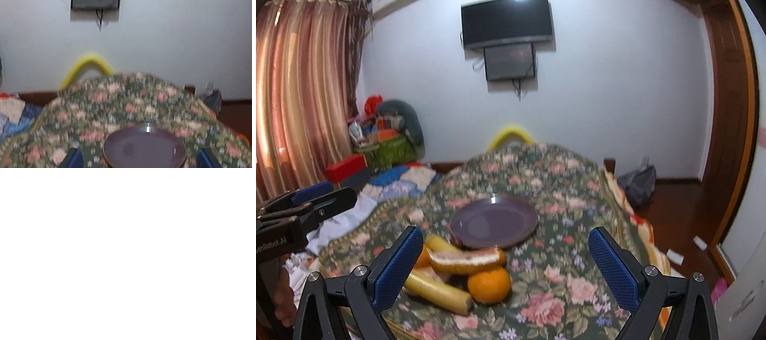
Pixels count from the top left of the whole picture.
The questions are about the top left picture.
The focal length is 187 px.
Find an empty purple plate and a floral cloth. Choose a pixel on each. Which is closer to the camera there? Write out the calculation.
Empty purple plate: pixel (145, 152), depth ≈ 43.9 cm
Floral cloth: pixel (149, 113), depth ≈ 66.8 cm
Comparison: 43.9 < 66.8
Closer to the camera: empty purple plate
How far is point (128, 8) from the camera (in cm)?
145.9
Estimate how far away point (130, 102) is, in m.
0.714
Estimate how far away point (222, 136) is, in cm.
53.1
